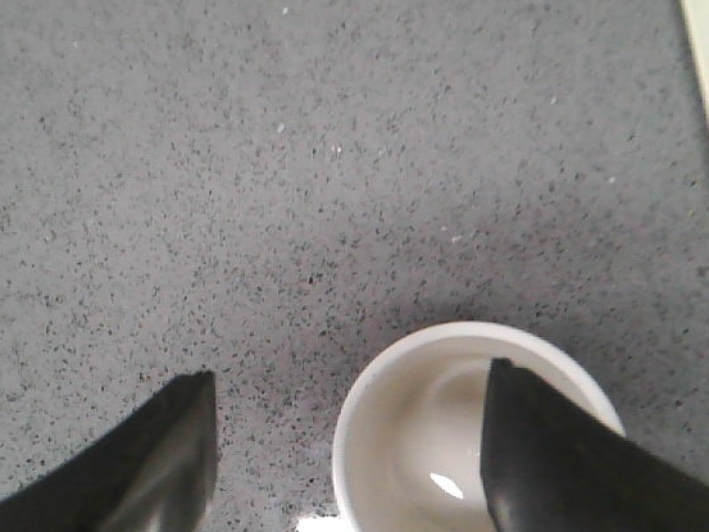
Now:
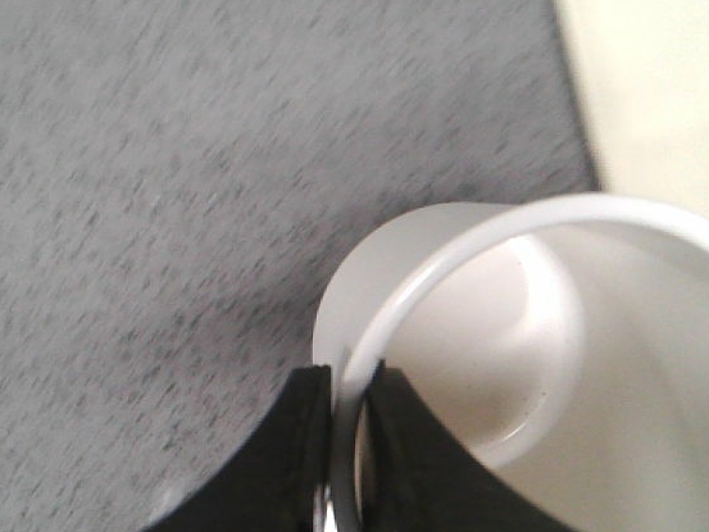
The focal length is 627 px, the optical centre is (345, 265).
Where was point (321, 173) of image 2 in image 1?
[477, 137]
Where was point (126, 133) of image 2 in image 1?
[324, 91]
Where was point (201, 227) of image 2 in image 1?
[373, 169]
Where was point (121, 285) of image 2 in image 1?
[302, 206]
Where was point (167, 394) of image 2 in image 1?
[326, 294]
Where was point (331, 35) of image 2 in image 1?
[501, 30]
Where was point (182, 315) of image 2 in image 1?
[347, 235]
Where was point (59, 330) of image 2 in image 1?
[250, 233]
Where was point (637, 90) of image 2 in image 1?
out of view
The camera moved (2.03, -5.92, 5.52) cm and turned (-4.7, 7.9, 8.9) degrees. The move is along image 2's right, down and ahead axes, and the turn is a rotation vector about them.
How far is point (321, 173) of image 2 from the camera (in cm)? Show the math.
Same point in image 1: (477, 137)
Lens distortion: small
Corrected for the turn = (477, 137) rotated by (4.7, -7.9, -8.9) degrees = (366, 73)
Disparity in y = 73 - 173 = -100 px
Pixels from centre = 73 - 265 = -192 px
Depth = (focal length × move down - pixels from centre × move ahead) / disparity = (627 × (-5.92) - (-192) × 5.52) / (-100) = (-3711.84 - (-1059.84)) / (-100) = -2652 / (-100) = 26.5 cm
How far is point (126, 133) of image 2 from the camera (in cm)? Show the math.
Same point in image 1: (324, 91)
Lens distortion: small
Corrected for the turn = (324, 91) rotated by (4.7, -7.9, -8.9) degrees = (203, 43)
Disparity in y = 43 - 133 = -90 px
Pixels from centre = 43 - 265 = -222 px
Depth = (focal length × move down - pixels from centre × move ahead) / disparity = (627 × (-5.92) - (-222) × 5.52) / (-90) = (-3711.84 - (-1225.44)) / (-90) = -2486.4 / (-90) = 27.6 cm
